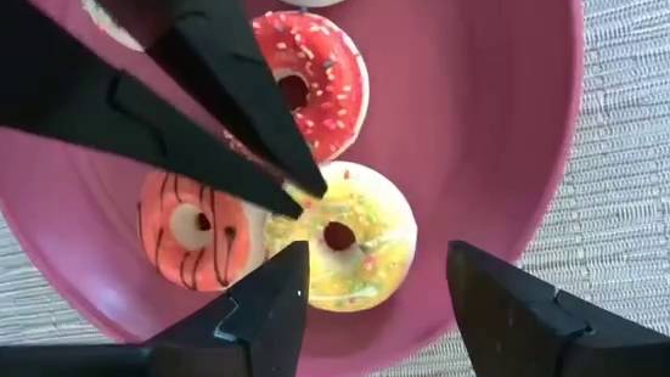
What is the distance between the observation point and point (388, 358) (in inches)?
4.81

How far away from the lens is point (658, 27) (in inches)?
4.60

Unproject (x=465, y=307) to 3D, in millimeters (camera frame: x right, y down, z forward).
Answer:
(31, 28, 93)

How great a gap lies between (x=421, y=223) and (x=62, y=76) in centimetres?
10.6

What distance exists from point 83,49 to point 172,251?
0.292 ft

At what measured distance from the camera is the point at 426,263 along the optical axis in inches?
5.21

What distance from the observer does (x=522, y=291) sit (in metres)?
0.074

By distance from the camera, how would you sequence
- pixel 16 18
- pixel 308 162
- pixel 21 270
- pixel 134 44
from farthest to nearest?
pixel 21 270 → pixel 134 44 → pixel 308 162 → pixel 16 18

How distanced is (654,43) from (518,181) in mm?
62

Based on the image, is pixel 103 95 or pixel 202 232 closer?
pixel 103 95

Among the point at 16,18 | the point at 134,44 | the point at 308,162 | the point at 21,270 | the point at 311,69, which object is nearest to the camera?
the point at 16,18

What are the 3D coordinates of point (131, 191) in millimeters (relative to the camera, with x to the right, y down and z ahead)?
(-81, 1, 160)

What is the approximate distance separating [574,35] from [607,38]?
0.033 metres

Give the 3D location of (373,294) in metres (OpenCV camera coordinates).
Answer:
(0.012, 0.033, 0.122)

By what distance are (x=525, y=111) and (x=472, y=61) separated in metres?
0.024

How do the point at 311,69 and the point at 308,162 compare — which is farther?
the point at 311,69

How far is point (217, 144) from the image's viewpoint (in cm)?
8.5

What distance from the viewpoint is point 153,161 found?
0.253 ft

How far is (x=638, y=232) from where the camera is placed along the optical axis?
0.125 m

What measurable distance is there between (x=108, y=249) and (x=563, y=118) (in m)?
0.167

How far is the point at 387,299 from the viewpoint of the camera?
13.5 centimetres

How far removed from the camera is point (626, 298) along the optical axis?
128mm
